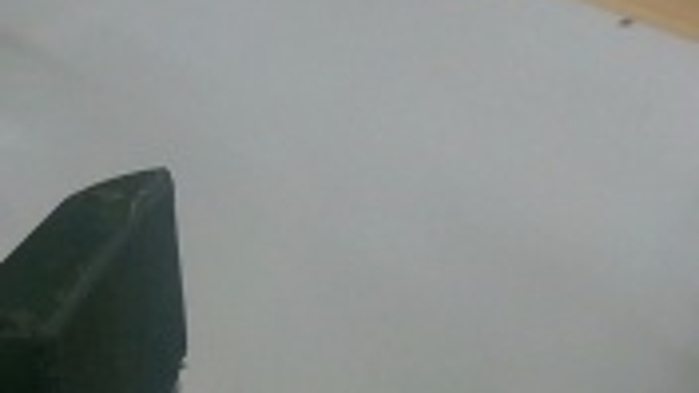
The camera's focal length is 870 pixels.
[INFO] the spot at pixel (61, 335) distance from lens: 7.1 cm
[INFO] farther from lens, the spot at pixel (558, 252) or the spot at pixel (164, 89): the spot at pixel (164, 89)
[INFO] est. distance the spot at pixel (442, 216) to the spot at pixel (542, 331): 5.2 cm
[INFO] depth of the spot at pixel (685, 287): 25.3 cm
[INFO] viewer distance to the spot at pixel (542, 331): 24.4 cm
